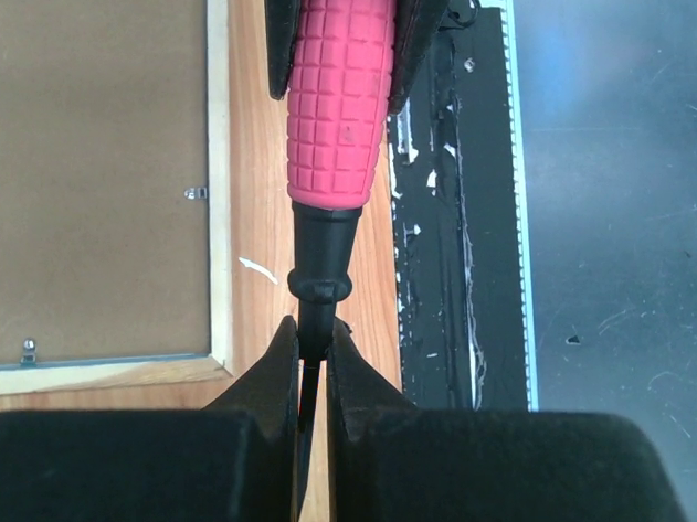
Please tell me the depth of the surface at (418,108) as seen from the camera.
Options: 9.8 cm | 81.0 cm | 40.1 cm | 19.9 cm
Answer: 40.1 cm
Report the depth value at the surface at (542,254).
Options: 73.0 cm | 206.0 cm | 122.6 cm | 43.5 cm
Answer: 43.5 cm
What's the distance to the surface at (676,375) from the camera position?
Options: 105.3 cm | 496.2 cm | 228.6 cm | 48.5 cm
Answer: 48.5 cm
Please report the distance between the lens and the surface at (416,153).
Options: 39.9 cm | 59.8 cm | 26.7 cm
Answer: 39.9 cm
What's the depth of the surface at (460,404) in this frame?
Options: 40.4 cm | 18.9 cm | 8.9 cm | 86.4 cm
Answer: 40.4 cm
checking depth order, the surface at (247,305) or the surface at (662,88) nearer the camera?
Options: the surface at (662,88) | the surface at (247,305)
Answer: the surface at (247,305)
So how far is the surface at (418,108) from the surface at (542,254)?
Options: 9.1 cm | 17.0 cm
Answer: 17.0 cm
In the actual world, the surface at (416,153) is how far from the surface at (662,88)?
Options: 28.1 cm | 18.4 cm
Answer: 28.1 cm
